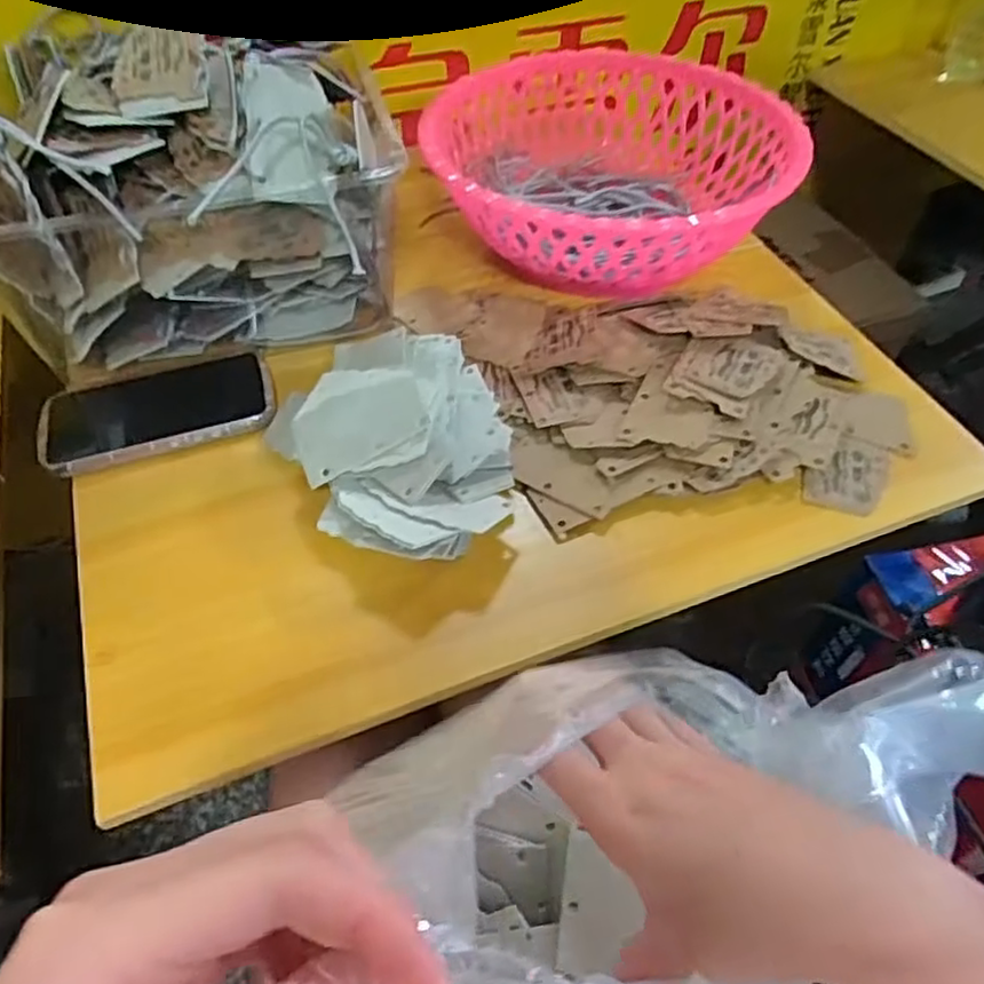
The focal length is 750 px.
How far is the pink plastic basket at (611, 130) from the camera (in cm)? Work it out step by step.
Edges: (418, 147), (813, 147)
Real span ≈ 34.0 cm
Span in pixels = 813 - 418 = 395 px
Depth = focal length · real span / span in pixels = 750 · 34.0 / 395 = 64.6 cm
